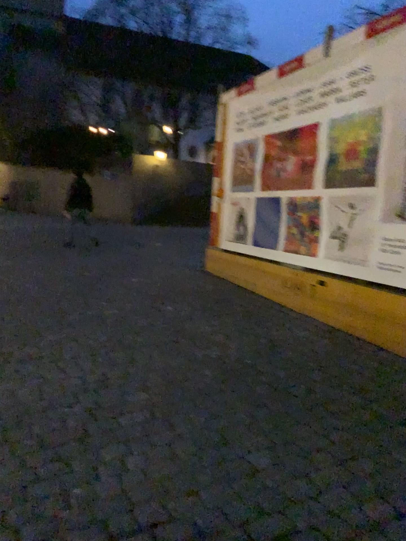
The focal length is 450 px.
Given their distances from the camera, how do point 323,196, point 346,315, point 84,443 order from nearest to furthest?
point 84,443
point 346,315
point 323,196

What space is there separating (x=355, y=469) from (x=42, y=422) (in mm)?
1629

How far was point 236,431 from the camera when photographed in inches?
94.1

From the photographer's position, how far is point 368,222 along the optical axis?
12.3ft

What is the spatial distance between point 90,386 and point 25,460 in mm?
766

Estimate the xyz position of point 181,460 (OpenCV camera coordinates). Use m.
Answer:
(-0.10, 0.93, 2.13)

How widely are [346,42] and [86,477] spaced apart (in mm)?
3966

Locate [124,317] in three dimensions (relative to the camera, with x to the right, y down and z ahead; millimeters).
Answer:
(-755, 512, 4379)

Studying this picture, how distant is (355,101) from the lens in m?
3.91

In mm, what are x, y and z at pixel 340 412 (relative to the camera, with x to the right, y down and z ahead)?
(801, 856, 2602)

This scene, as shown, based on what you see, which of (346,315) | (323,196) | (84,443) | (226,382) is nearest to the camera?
(84,443)

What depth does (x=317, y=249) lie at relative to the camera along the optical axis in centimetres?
443

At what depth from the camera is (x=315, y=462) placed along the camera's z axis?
2.14m

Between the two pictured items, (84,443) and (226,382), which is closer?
(84,443)

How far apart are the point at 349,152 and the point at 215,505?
10.4 feet

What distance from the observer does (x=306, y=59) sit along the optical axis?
4602mm

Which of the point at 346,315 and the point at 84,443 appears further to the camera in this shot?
the point at 346,315

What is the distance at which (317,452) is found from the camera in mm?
2219

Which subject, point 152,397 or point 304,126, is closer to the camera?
point 152,397

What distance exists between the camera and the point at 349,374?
309 cm

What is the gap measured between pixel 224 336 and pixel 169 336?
1.55ft

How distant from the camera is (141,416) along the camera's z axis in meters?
2.53

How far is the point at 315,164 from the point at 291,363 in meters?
2.09
